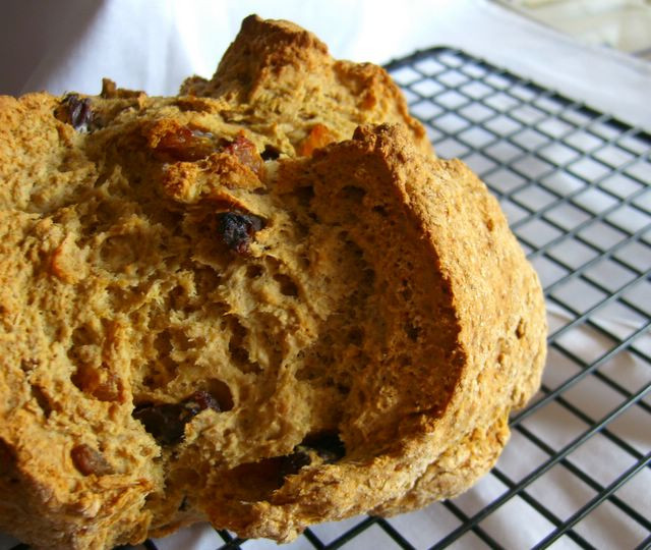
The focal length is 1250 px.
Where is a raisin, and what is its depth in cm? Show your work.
Location: (173, 417)
Edge pixels: (144, 428), (216, 400)
Span in pixels = sqrt((216 - 144)^2 + (428 - 400)^2) = 77 px
True span ≈ 1.8 cm
Depth = focal length * true span / span in pixels = 1250 * 1.8 / 77 = 29.2 cm
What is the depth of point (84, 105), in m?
0.32
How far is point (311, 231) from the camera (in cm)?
30.6
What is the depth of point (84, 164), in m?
0.31
